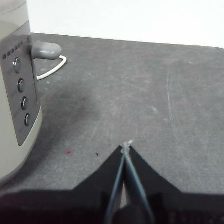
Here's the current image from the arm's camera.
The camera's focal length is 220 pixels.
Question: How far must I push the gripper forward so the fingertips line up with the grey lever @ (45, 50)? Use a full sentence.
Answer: Along the gripper's pointing direction, the grey lever @ (45, 50) lies ahead of the fingertips by 13.1 cm.

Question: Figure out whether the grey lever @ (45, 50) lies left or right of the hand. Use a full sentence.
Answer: The side of the gripper that the grey lever @ (45, 50) is on is the left.

